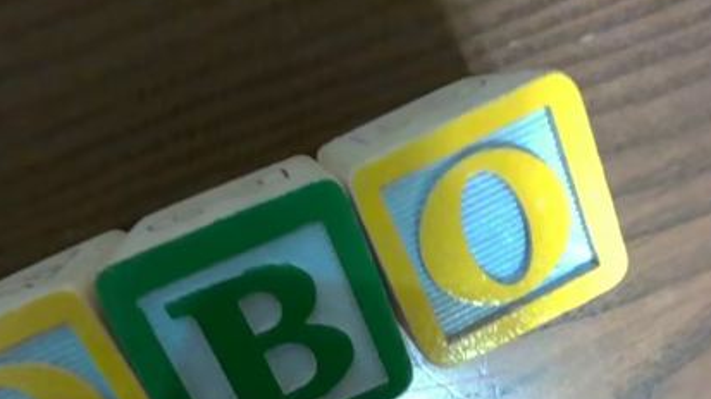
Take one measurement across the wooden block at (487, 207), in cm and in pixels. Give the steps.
Physical size ≈ 3.0 cm
Opposite edges: (380, 261), (597, 153)
Size in pixels = √((597 − 380)² + (261 − 153)²) = 242 px
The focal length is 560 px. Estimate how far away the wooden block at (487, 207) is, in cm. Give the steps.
Distance = focal length × physical size / size in pixels = 560 × 3.0 / 242 = 6.9 cm
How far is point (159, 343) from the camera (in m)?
0.064
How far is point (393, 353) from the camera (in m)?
0.069
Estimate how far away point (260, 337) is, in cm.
6.6
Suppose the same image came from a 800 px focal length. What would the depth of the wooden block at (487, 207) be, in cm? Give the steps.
Distance = focal length × physical size / size in pixels = 800 × 3.0 / 242 = 9.9 cm
